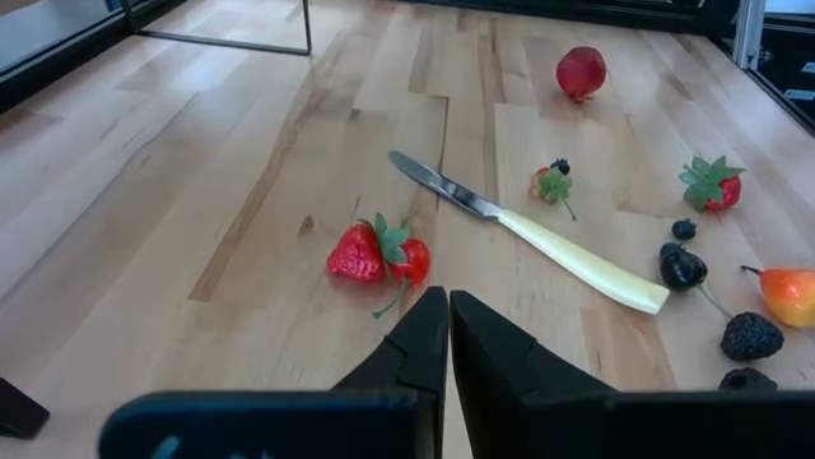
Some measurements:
How far left/right must the TCP travel to sit in line with the strawberry located at [711, 180]? (Unit: m) Answer in a sentence.
The arm's lateral step to align the jaws with the strawberry located at [711, 180] is 0.209 m right.
How far forward along the approach axis does the strawberry located at [711, 180] sit relative to the gripper's fingertips? (Unit: m) Answer in a sentence.
The forward offset of the strawberry located at [711, 180] from the gripper's fingertips along the tool axis is 0.199 m.
If you want to line up with the pale-handled knife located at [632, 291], is it a left or a right move? Answer in a sentence.
Compared with the jaws, the pale-handled knife is off to the right.
How far forward is the pale-handled knife, measured from the fingertips along where the gripper points? (Unit: m) Answer in a sentence.
Looking down the gripper's axis, the fingertips are behind the pale-handled knife by 0.113 m.
